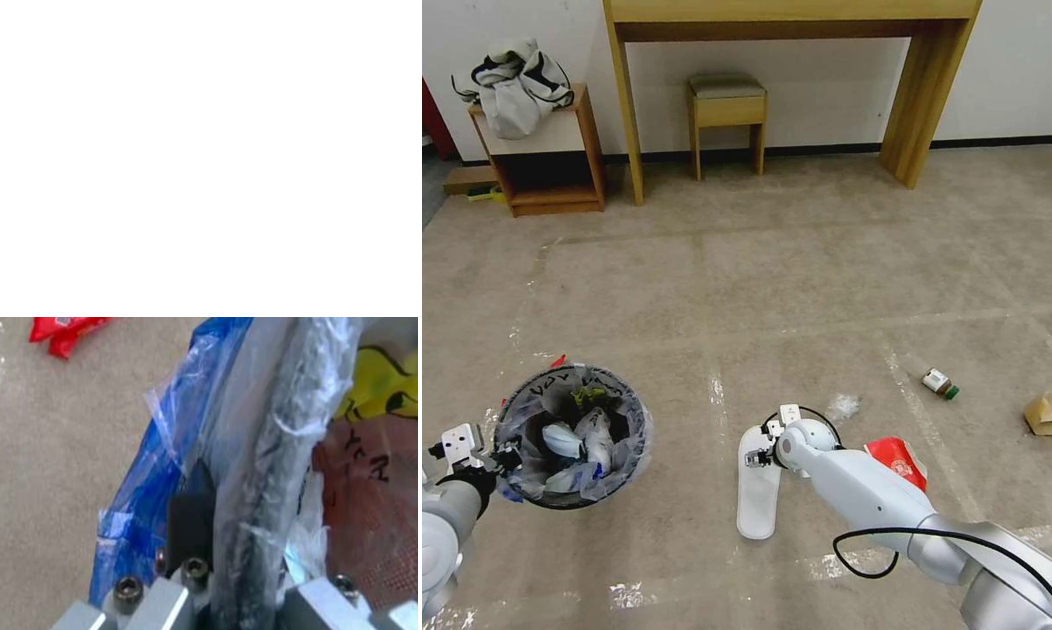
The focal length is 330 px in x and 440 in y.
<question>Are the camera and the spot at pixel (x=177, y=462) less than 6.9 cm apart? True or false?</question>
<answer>false</answer>
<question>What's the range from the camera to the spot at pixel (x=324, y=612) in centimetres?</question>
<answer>8.1</answer>
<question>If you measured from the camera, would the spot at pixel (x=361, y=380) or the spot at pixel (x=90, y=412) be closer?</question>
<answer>spot at pixel (x=361, y=380)</answer>
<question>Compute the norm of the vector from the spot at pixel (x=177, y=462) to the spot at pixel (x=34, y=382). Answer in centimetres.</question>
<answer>37.3</answer>
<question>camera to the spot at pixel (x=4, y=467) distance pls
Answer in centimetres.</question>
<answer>38.7</answer>
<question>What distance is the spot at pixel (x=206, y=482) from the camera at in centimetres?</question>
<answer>13.4</answer>
